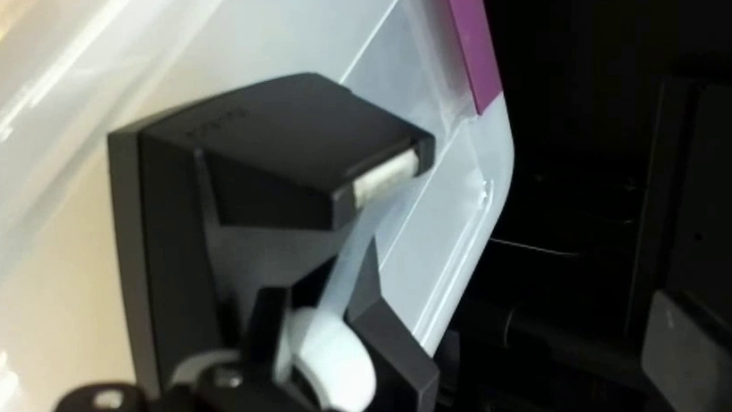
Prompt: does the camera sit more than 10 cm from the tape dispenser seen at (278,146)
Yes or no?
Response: yes

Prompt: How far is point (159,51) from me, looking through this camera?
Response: around 16.7 cm

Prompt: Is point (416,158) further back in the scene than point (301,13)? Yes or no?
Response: no

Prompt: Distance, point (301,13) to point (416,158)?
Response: around 7.6 cm

